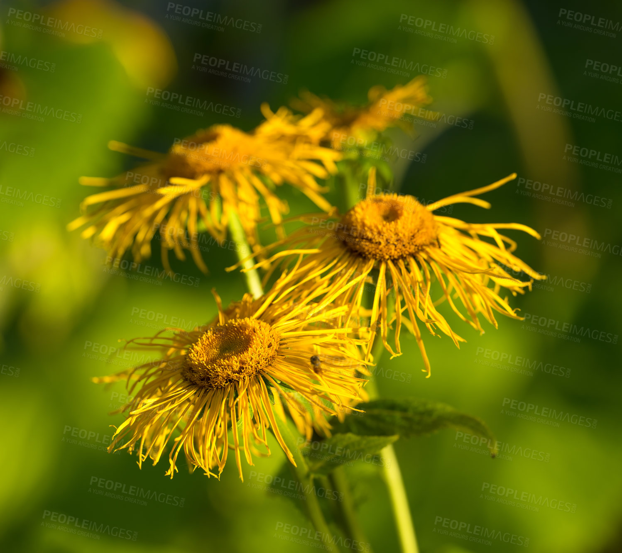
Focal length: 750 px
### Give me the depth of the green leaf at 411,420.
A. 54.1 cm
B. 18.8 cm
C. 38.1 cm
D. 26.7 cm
B

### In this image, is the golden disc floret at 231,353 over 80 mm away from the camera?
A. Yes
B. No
A

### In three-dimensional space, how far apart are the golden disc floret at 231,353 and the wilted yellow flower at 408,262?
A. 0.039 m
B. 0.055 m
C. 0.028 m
B

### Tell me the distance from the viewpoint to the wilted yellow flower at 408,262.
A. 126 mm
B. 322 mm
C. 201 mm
C

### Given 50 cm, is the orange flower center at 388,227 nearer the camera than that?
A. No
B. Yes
B

